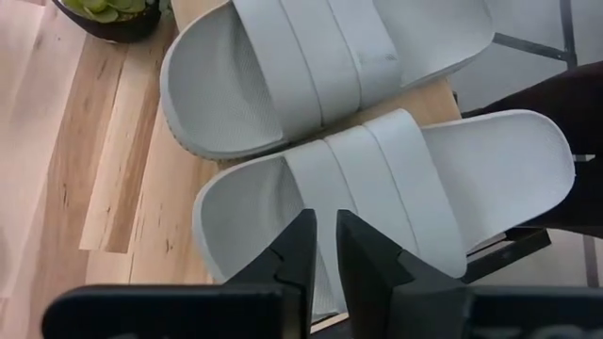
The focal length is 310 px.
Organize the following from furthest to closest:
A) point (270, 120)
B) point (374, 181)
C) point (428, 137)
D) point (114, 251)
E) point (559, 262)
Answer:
point (559, 262) > point (114, 251) > point (428, 137) > point (270, 120) > point (374, 181)

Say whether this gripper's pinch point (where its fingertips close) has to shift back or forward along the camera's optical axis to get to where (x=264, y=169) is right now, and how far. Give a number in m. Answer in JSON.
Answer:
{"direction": "forward", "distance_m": 0.058}

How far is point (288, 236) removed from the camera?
81 mm

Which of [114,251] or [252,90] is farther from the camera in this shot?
[114,251]

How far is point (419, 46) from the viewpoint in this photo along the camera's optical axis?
19.7cm

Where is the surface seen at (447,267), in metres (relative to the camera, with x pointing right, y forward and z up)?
(0.068, 0.143, -0.045)

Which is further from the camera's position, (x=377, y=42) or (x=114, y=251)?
(x=114, y=251)

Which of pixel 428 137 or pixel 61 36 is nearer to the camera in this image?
pixel 428 137

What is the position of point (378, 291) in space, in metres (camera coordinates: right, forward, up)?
(0.016, 0.066, -0.026)

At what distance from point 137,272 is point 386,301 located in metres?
0.311

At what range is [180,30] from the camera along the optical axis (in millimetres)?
211

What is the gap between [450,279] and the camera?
60mm

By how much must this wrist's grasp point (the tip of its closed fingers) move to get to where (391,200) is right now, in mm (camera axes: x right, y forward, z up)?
(31, 35, 6)

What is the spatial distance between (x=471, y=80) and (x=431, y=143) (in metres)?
1.656

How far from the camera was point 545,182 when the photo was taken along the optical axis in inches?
7.51

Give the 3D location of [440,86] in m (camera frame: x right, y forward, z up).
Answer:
(0.100, 0.222, 0.063)

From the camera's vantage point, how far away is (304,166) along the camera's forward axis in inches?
6.18

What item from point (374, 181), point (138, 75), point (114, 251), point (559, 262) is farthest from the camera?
point (559, 262)

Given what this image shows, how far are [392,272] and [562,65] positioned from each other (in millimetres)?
2357

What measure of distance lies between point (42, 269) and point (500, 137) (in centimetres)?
39.9

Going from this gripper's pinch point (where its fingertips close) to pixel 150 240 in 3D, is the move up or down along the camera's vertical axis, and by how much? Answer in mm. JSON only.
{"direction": "down", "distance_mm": 51}

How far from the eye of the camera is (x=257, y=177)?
168 millimetres

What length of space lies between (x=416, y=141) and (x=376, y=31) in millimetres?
63

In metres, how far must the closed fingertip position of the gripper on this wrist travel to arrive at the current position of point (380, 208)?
0.043

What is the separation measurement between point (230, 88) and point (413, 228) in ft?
0.406

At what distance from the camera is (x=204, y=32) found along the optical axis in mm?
181

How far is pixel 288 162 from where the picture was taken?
16.1cm
